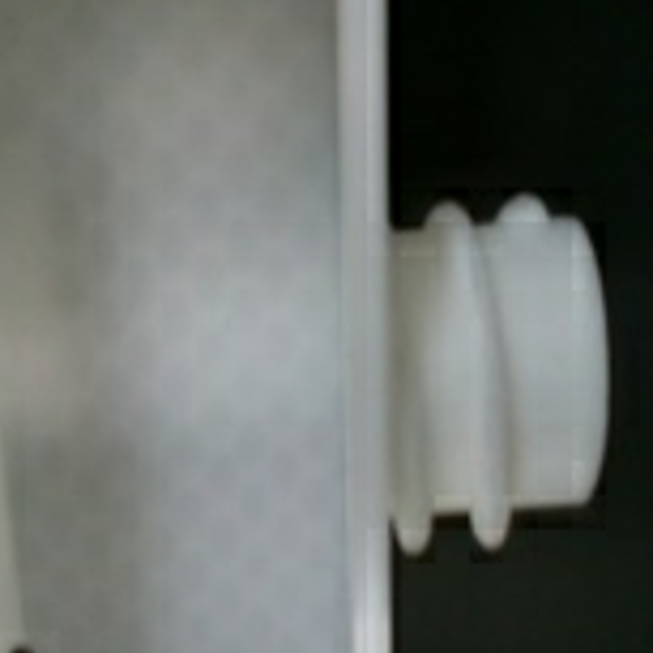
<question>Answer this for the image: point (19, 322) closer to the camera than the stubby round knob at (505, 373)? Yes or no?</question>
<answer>no</answer>
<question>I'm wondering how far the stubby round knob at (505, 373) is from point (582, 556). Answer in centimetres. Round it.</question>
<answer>Straight line: 6 centimetres.</answer>
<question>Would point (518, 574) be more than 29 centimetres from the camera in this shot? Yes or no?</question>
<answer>no</answer>
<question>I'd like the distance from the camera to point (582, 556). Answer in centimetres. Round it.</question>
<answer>Depth: 12 centimetres.</answer>
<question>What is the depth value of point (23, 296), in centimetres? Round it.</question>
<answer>Point (23, 296) sits about 11 centimetres away.</answer>
